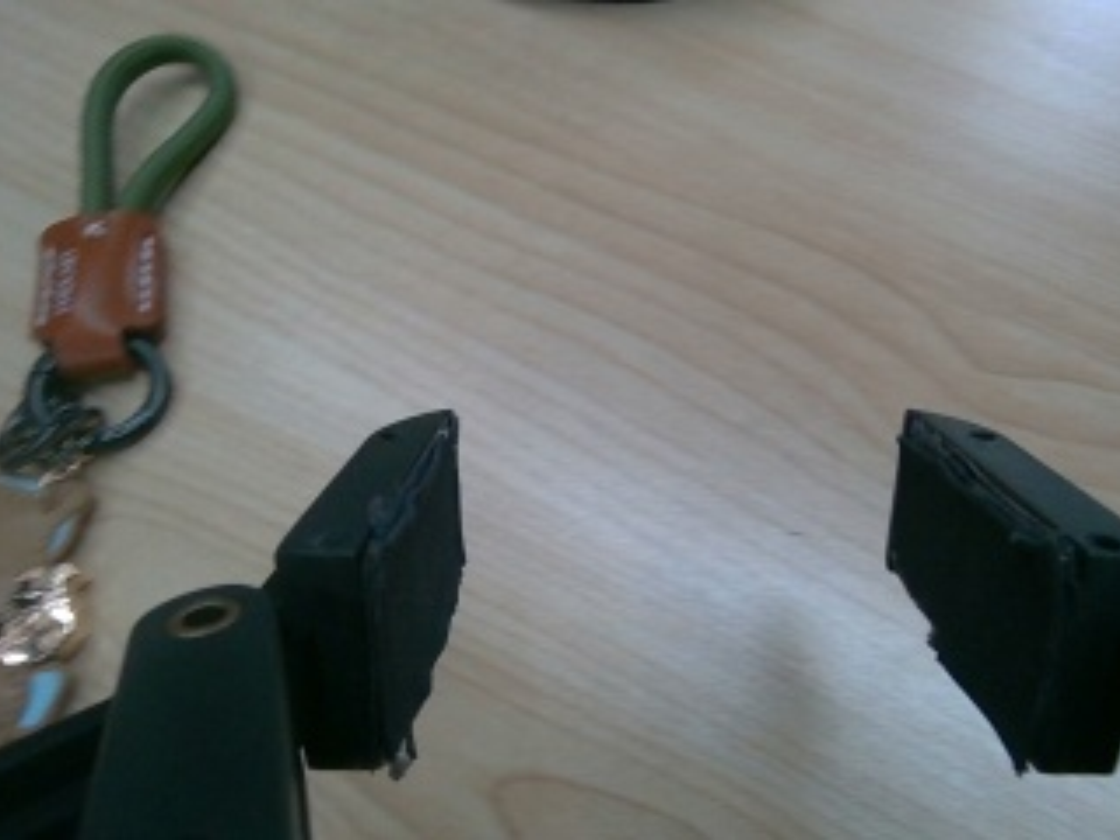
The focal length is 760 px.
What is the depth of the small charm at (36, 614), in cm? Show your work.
Actual span: about 1.9 cm
Edge pixels: (36, 568), (36, 663)
Span in pixels = 663 - 568 = 95 px
Depth = focal length * actual span / span in pixels = 760 * 1.9 / 95 = 15.2 cm
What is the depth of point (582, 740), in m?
0.133
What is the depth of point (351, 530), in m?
0.070
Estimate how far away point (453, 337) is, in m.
0.170
